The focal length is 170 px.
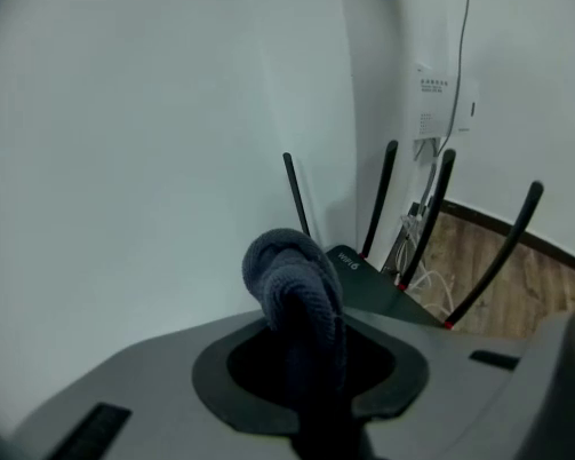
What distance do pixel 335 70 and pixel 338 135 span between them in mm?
68

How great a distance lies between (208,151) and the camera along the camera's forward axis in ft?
0.56

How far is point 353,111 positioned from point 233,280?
0.910 feet

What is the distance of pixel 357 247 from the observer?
27.8 centimetres

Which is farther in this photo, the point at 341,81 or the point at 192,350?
the point at 341,81

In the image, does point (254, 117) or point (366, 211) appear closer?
point (254, 117)

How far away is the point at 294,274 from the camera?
79 millimetres

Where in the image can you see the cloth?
[294, 292]

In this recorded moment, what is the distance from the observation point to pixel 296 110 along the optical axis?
0.19 metres

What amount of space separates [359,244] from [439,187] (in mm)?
173

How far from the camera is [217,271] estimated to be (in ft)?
0.79

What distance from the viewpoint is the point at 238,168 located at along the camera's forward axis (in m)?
0.20

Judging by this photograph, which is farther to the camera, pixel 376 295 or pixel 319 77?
pixel 376 295

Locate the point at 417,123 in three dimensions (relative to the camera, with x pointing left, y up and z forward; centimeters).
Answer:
(-35.1, 29.3, 34.3)

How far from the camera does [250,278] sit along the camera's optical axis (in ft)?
0.33

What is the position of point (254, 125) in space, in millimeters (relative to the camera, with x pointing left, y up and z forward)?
(43, 127, 190)

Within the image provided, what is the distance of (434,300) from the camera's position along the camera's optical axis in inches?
19.91

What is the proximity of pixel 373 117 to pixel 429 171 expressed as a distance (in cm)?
56.5
